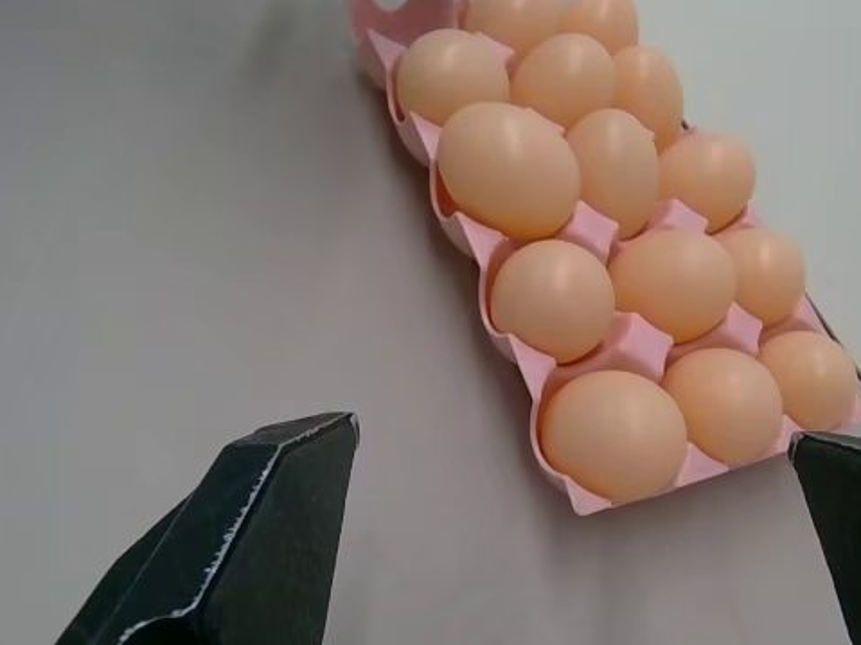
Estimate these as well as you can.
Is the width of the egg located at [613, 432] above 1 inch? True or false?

true

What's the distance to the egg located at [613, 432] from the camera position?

20.0 centimetres

